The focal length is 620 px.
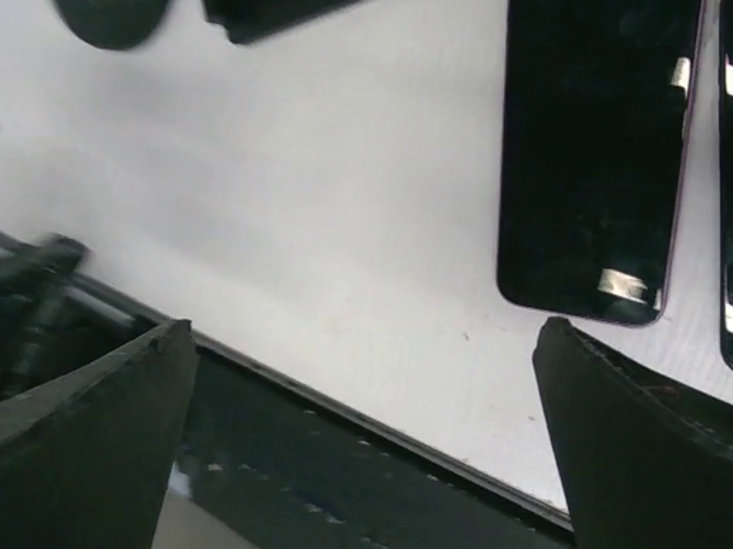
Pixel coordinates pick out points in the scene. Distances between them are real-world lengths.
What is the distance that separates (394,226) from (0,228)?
38.8cm

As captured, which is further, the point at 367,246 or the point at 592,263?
the point at 367,246

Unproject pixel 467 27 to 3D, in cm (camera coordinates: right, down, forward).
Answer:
(4.3, -10.6, 26.0)

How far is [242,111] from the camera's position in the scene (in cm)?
34.0

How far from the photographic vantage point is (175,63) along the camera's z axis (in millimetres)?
359

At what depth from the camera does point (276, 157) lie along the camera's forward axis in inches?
13.18

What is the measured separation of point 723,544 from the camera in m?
0.079

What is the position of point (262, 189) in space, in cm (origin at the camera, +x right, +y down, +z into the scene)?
(-5.9, -4.8, 34.7)

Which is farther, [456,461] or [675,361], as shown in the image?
[456,461]

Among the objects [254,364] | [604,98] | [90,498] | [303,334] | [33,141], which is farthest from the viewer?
[33,141]

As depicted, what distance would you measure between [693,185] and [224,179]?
24.8 cm

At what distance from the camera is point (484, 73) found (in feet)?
0.857

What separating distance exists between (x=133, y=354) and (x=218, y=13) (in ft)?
0.791

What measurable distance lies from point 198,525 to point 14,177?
307 mm

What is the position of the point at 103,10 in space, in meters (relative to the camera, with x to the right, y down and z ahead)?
(-0.158, -0.158, 0.363)

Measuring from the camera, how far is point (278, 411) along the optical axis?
386mm

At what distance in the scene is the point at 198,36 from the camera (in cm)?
34.4

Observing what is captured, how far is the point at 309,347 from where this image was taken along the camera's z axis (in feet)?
1.173

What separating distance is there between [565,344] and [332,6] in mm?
218

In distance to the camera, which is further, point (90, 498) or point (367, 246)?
point (367, 246)

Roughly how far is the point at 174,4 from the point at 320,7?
10.9cm

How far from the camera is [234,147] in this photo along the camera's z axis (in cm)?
35.0

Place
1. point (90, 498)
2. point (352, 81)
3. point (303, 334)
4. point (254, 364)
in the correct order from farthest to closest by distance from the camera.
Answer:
point (254, 364), point (303, 334), point (352, 81), point (90, 498)
